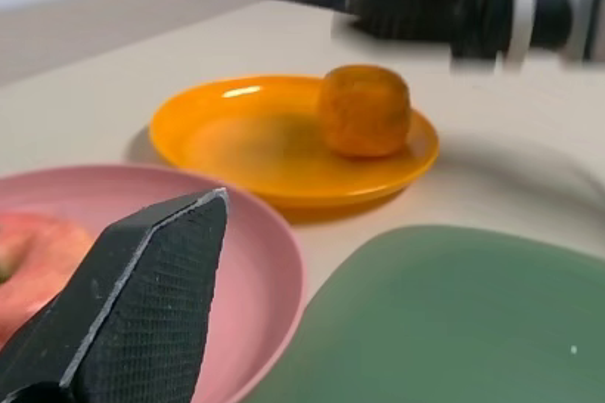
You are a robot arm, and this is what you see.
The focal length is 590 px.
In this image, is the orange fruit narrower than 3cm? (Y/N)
N
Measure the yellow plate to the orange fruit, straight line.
distance from the yellow plate to the orange fruit is roughly 9.4cm
